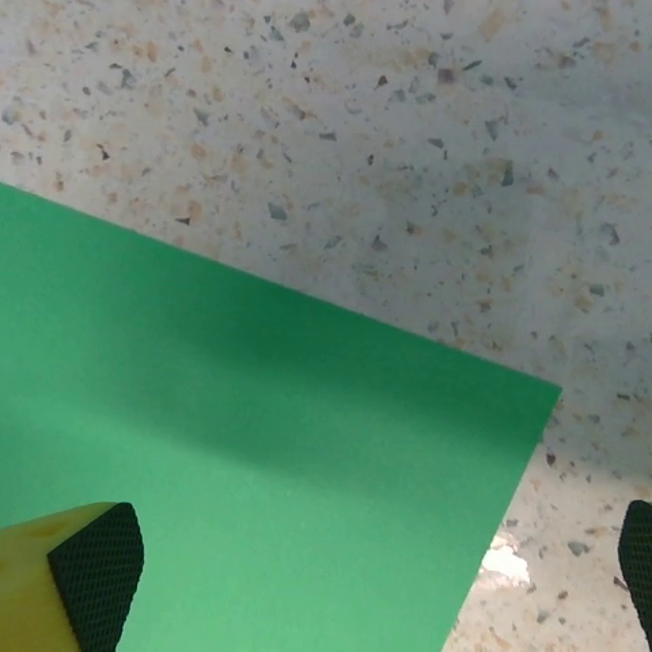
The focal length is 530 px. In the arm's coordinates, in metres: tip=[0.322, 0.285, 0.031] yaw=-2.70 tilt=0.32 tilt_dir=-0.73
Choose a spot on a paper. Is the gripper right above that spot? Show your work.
Paper: pixel (235, 476)
Where the gripper would land: (393, 476)
Gap right in the picture ≈ -0.035 m
Gap up in the picture ≈ -0.002 m
Picture right, in the arm's axes = (cos(yaw), sin(yaw)) = (cos(-2.70), sin(-2.70)) = (-0.904, -0.427)
Picture up, in the arm's axes = (-sin(yaw), cos(yaw)) = (0.427, -0.904)
Move = gap right × picture right + gap up × picture up = -0.035 × (-0.904, -0.427) + (-0.002) × (0.427, -0.904) = (0.031, 0.017) m
Target = tip + move = (0.322, 0.285) + (0.031, 0.017) = (0.353, 0.302) m
Length of the move = √(0.031² + 0.017²) = 0.035 m
Lined up (within 0.02 m)? 0.035 ≥ 0.02, so no
